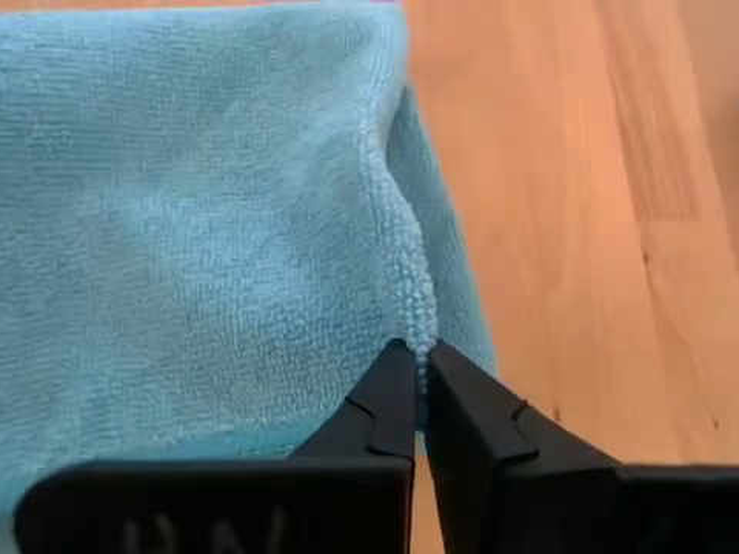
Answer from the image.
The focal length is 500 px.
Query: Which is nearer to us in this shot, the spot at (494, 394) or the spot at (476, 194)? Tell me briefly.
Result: the spot at (494, 394)
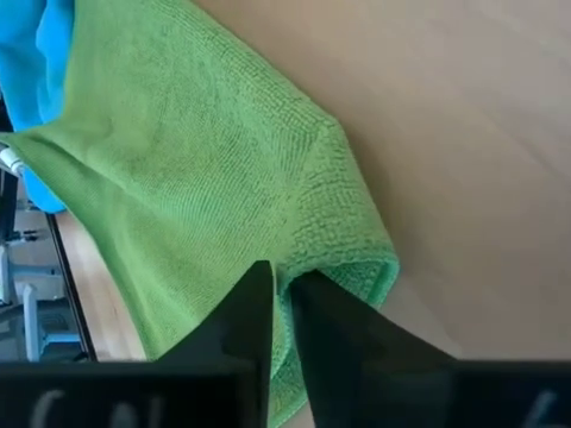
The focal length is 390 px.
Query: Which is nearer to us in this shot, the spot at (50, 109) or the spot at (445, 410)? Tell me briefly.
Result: the spot at (445, 410)
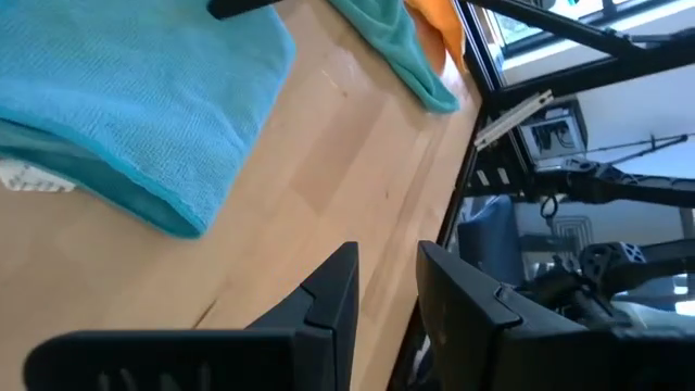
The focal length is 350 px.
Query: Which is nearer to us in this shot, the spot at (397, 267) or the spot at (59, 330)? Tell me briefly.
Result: the spot at (59, 330)
